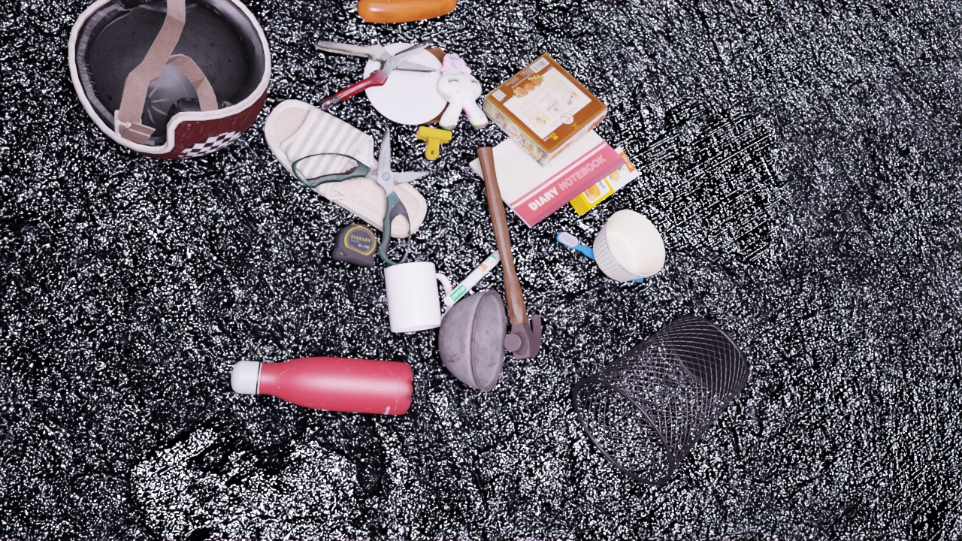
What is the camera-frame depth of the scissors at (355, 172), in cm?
99.4
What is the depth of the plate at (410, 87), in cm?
106.4
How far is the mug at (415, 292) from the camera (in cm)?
101.3
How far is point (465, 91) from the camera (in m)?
1.052
